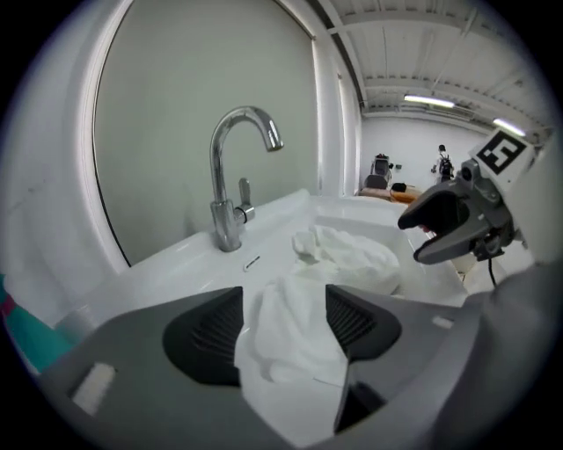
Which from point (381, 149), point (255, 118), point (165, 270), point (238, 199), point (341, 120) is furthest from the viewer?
point (381, 149)

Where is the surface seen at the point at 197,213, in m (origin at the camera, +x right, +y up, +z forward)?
(-0.267, 0.027, 0.375)

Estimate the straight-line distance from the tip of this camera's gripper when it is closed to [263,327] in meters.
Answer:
0.10

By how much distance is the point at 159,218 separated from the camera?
0.28m

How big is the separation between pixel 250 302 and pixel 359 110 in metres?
4.05

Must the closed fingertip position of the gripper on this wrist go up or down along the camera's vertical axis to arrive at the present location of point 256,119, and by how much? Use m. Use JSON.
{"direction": "up", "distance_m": 0.187}

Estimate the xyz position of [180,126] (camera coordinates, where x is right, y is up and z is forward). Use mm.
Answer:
(-291, 275, 273)

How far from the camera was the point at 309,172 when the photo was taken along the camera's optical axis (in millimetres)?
1046

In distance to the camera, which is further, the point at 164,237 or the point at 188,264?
the point at 164,237

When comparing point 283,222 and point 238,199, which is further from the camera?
point 238,199

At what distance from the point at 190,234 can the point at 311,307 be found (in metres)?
0.39

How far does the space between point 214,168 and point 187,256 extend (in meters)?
0.18

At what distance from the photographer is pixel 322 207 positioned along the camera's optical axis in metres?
0.53

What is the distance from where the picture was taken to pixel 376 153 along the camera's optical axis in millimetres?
3084

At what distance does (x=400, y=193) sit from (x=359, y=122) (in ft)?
6.02

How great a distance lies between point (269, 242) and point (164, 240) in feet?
0.98

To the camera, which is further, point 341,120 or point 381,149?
point 381,149

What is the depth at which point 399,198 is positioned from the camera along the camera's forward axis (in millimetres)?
1607

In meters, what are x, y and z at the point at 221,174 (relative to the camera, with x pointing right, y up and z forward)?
(-0.108, 0.084, 0.215)

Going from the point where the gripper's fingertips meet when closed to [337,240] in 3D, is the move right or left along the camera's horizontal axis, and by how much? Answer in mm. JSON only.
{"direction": "right", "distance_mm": 151}

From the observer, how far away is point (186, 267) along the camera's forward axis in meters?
0.21

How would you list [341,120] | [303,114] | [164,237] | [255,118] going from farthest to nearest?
[341,120] > [303,114] > [164,237] > [255,118]

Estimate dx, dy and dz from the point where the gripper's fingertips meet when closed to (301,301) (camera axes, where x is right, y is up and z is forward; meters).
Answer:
(0.020, -0.068, 0.071)

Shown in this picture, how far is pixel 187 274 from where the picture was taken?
0.655 feet

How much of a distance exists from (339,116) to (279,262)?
1.44 meters

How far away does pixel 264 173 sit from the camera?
61.0 cm

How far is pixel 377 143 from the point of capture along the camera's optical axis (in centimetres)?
294.9
